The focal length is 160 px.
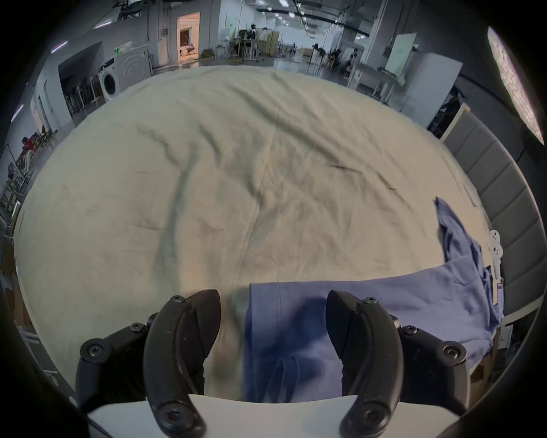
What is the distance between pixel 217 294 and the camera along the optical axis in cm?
10.0

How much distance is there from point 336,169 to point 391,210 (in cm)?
8.3

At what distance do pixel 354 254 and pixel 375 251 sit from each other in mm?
25

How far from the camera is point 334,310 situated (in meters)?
0.09

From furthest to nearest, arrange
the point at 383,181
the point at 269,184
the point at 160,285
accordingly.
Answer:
the point at 383,181 → the point at 269,184 → the point at 160,285

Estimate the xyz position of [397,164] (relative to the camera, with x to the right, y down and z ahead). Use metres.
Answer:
(0.218, -0.097, 0.221)

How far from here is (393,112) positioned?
0.51 metres

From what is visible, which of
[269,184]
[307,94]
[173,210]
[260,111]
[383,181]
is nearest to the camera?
[173,210]

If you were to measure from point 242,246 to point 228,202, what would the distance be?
4.0 centimetres

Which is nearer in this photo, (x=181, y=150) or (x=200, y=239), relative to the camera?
(x=200, y=239)

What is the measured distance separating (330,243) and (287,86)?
0.43 m

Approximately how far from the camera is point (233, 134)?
0.599 ft

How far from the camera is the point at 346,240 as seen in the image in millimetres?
130

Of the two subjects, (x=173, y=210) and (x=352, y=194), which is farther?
(x=352, y=194)

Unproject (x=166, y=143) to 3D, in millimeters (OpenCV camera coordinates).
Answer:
(-136, -96, 163)

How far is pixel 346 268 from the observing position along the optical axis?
0.397 feet

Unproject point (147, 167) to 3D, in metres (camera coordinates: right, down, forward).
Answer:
(-0.143, -0.059, 0.141)

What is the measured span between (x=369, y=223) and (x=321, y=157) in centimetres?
9.5

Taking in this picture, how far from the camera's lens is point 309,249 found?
12.2 centimetres

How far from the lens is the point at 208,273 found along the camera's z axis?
10.4 centimetres

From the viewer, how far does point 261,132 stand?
7.54 inches

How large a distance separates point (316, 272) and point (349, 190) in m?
0.10

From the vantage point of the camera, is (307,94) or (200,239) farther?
(307,94)
